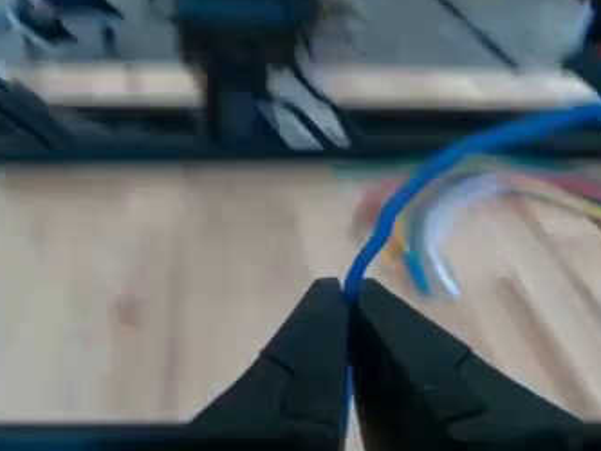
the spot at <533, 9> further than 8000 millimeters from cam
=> No
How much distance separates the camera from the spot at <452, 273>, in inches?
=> 15.0 inches
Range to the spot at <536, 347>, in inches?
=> 13.3 inches
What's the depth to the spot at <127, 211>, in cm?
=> 40.4 centimeters
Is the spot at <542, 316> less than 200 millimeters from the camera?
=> No
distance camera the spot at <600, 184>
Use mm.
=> 474 millimeters
